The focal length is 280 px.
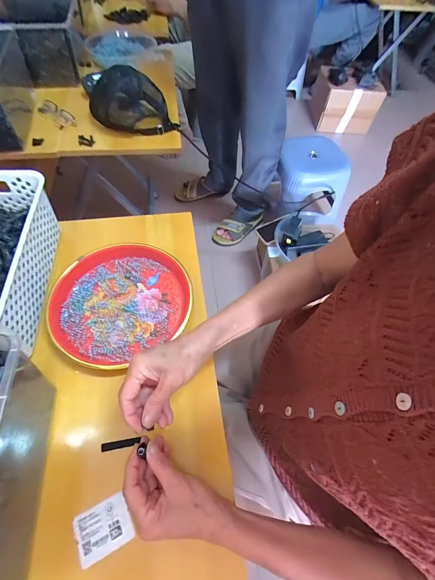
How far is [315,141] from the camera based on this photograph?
111.5 centimetres

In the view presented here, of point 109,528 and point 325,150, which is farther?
point 325,150

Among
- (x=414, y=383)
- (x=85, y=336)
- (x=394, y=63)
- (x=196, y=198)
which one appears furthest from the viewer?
(x=394, y=63)

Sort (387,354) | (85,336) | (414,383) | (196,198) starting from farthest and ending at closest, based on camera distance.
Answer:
(196,198) > (85,336) > (387,354) > (414,383)

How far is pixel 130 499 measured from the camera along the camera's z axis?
282 mm

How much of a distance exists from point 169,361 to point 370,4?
2.376 m

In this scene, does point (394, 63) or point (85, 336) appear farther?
point (394, 63)

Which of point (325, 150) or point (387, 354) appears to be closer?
point (387, 354)

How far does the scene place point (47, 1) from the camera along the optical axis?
2.784 feet

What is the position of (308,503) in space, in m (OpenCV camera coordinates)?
(0.116, 0.273, 0.354)

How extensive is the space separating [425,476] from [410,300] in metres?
0.117

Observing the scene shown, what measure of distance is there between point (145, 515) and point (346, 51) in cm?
237.2

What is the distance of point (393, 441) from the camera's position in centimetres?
20.5

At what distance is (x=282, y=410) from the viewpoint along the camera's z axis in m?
0.379

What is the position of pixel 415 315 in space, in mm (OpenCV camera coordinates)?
(141, 18, 198)

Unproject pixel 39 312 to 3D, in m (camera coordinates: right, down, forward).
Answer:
(-0.279, 0.036, 0.434)

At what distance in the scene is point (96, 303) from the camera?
0.459 meters

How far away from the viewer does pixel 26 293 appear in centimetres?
40.1

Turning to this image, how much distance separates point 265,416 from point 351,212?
0.303 meters

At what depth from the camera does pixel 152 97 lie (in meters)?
0.726

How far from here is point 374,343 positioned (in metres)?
0.223

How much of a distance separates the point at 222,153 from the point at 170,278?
868 millimetres

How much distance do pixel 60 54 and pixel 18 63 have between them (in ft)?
0.371
